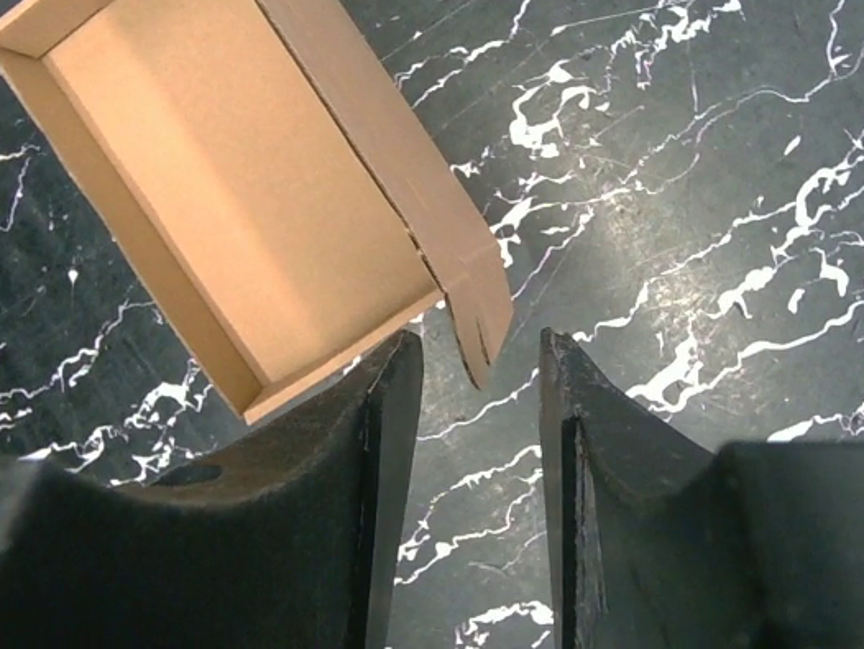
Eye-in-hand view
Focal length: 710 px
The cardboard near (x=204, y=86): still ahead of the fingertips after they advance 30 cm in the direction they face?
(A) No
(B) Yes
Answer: A
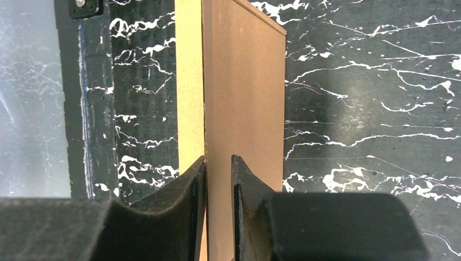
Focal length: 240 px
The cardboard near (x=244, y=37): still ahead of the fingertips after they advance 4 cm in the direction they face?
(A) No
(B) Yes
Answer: B
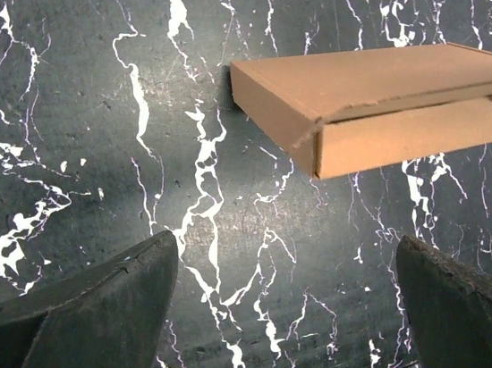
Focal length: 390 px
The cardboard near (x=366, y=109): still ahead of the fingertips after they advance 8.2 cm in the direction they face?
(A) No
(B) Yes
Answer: A
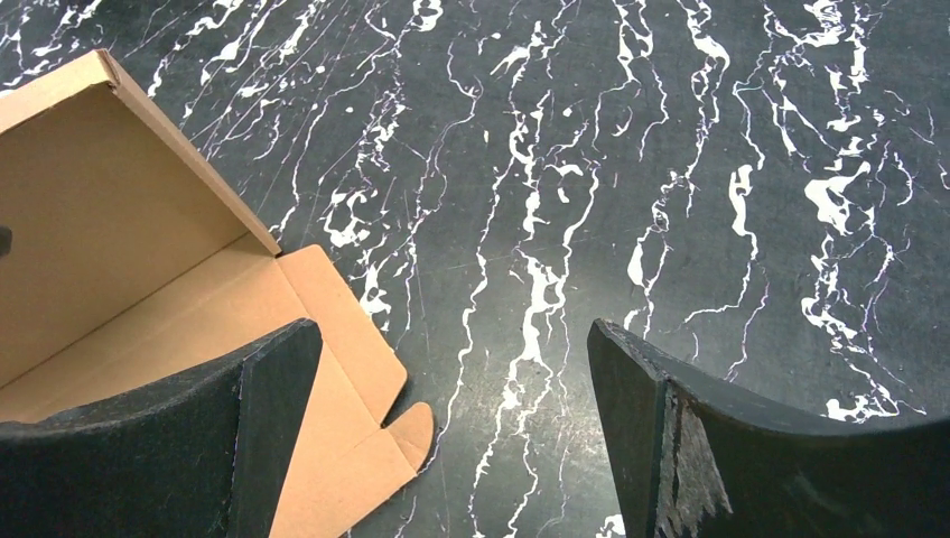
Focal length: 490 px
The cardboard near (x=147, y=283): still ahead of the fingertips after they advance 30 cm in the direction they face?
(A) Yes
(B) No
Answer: B
